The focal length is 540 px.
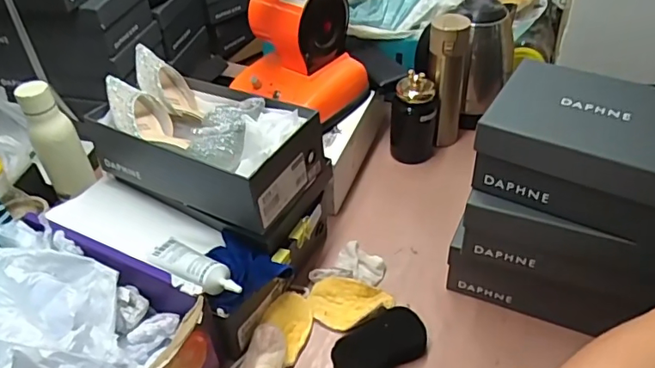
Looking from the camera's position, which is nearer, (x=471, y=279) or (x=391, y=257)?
(x=471, y=279)

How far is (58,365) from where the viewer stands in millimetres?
476

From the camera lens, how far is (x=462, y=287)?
75.1cm

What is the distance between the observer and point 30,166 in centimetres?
87.2

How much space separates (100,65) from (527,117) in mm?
725

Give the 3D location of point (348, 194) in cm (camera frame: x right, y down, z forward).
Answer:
(3.6, 1.8, 90.7)

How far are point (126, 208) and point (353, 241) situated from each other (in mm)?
335

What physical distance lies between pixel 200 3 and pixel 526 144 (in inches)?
35.25

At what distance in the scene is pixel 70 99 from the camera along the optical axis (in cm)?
99.8

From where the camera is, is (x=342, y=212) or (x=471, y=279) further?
(x=342, y=212)

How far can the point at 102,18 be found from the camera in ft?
2.89

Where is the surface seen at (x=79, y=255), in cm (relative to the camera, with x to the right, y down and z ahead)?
(-29.9, 8.6, 64.4)

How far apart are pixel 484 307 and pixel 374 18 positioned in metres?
0.59

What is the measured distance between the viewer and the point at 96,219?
749mm

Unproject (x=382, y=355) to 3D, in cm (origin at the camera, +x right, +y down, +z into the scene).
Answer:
(6.8, 21.3, 66.5)

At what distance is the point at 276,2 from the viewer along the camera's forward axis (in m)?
0.86

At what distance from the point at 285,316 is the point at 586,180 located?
0.41m

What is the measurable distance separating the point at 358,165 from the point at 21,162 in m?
0.55

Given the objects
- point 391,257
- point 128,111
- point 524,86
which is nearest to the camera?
point 524,86

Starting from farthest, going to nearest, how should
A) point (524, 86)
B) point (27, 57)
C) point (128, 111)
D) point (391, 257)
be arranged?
point (27, 57) > point (391, 257) > point (128, 111) > point (524, 86)

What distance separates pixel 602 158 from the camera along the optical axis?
0.53 meters

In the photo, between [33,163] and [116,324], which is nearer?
[116,324]

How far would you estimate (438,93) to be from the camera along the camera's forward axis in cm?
95.0
